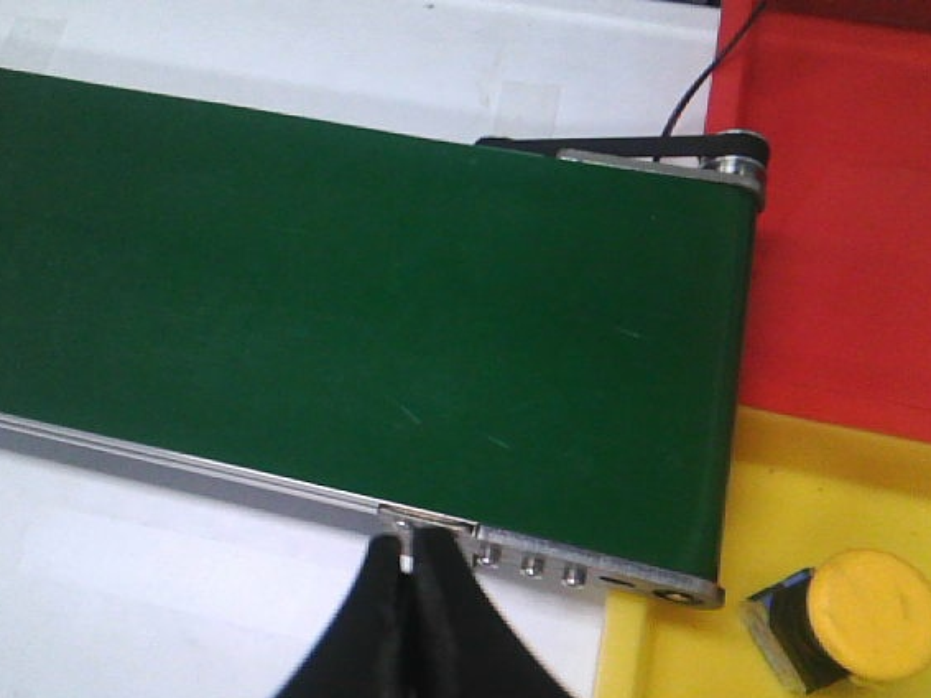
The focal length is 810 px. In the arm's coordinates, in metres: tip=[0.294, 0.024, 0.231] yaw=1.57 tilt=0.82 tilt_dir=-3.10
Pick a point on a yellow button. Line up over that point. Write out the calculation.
Yellow button: pixel (872, 601)
Going straight down, the gripper lands at: (447, 693)
Offset right in the picture ≈ 0.128 m
Offset up in the picture ≈ 0.023 m
Picture right, in the arm's axes = (cos(yaw), sin(yaw)) = (cos(1.57), sin(1.57)) = (0.001, 1.000)
Picture up, in the arm's axes = (-sin(yaw), cos(yaw)) = (-1.000, 0.001)
Move = offset right × picture right + offset up × picture up = 0.128 × (0.001, 1.000) + 0.023 × (-1.000, 0.001) = (-0.023, 0.128) m
New position = tip + move = (0.294, 0.024) + (-0.023, 0.128) = (0.271, 0.152) m
Length of the move = √((-0.023)² + 0.128²) = 0.130 m
Lined up before moving (within 0.02 m)? 0.130 ≥ 0.02, so no
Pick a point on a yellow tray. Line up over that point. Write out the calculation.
Yellow tray: pixel (685, 687)
Going straight down, the gripper lands at: (447, 693)
Offset right in the picture ≈ 0.088 m
Offset up in the picture ≈ 0.007 m
Picture right, in the arm's axes = (cos(yaw), sin(yaw)) = (cos(1.57), sin(1.57)) = (0.001, 1.000)
Picture up, in the arm's axes = (-sin(yaw), cos(yaw)) = (-1.000, 0.001)
Move = offset right × picture right + offset up × picture up = 0.088 × (0.001, 1.000) + 0.007 × (-1.000, 0.001) = (-0.007, 0.088) m
New position = tip + move = (0.294, 0.024) + (-0.007, 0.088) = (0.287, 0.112) m
Length of the move = √((-0.007)² + 0.088²) = 0.088 m
Lined up before moving (within 0.02 m)? 0.088 ≥ 0.02, so no
